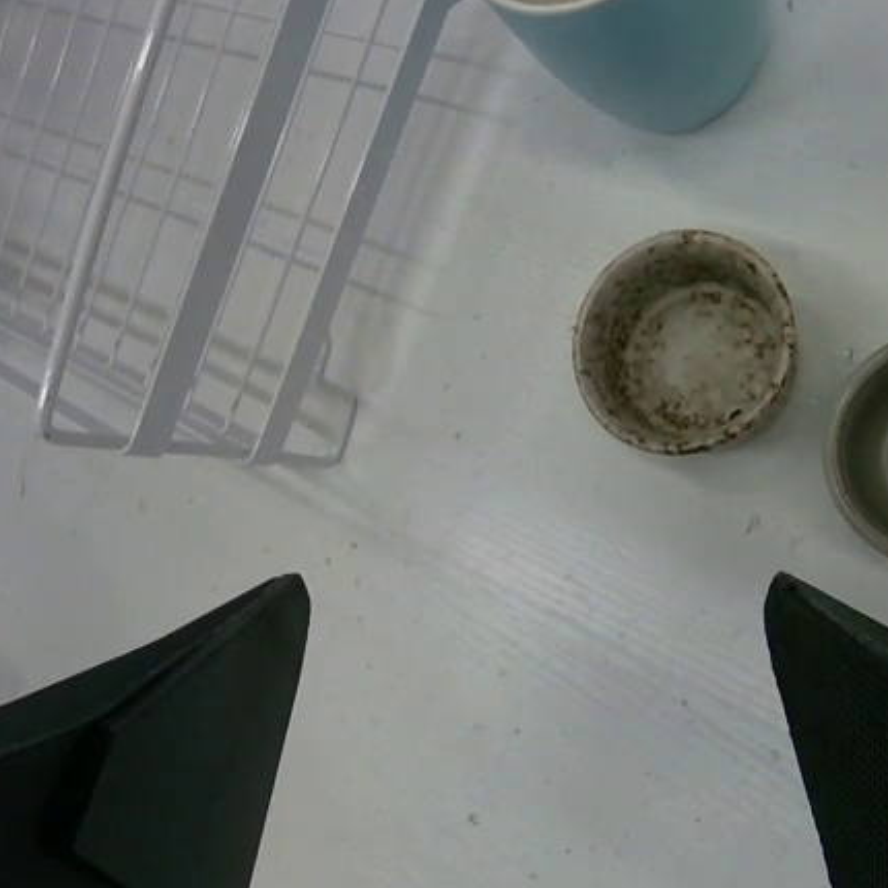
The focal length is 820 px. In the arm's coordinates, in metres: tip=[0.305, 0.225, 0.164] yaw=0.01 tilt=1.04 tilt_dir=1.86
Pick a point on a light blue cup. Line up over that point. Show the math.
Light blue cup: at (657, 40)
Going straight down, the gripper lands at: (722, 559)
Error right in the image ≈ 0.003 m
Error up in the image ≈ 0.147 m
Image right, in the arm's axes = (cos(yaw), sin(yaw)) = (cos(0.01), sin(0.01)) = (1.000, 0.010)
Image up, in the arm's axes = (-sin(yaw), cos(yaw)) = (-0.010, 1.000)
Move = error right * image right + error up * image up = 0.003 * (1.000, 0.010) + 0.147 * (-0.010, 1.000) = (0.002, 0.147) m
New position = tip + move = (0.305, 0.225) + (0.002, 0.147) = (0.307, 0.372) m
Length of the move = sqrt(0.002^2 + 0.147^2) = 0.147 m
Lined up already (within 0.02 m)? 0.147 >= 0.02, so no
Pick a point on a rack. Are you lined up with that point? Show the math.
Rack: at (203, 242)
Going straight down, the gripper lands at: (722, 559)
Error right in the image ≈ -0.134 m
Error up in the image ≈ 0.098 m
Image right, in the arm's axes = (cos(yaw), sin(yaw)) = (cos(0.01), sin(0.01)) = (1.000, 0.010)
Image up, in the arm's axes = (-sin(yaw), cos(yaw)) = (-0.010, 1.000)
Move = error right * image right + error up * image up = -0.134 * (1.000, 0.010) + 0.098 * (-0.010, 1.000) = (-0.135, 0.097) m
New position = tip + move = (0.305, 0.225) + (-0.135, 0.097) = (0.170, 0.322) m
Length of the move = sqrt((-0.135)^2 + 0.097^2) = 0.166 m
Lined up (within 0.02 m)? 0.166 >= 0.02, so no
